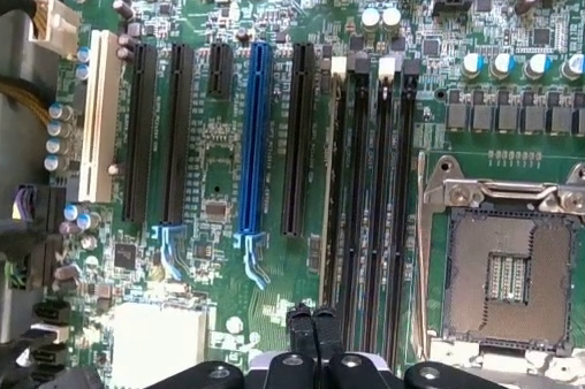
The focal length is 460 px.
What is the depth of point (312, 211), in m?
0.214
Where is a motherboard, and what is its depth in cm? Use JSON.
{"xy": [220, 145], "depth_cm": 22.6}
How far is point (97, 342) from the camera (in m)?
0.238
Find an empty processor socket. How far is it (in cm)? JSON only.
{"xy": [509, 267], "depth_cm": 19.5}
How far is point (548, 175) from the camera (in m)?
0.194
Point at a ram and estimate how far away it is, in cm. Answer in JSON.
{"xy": [334, 192], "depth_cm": 21.0}
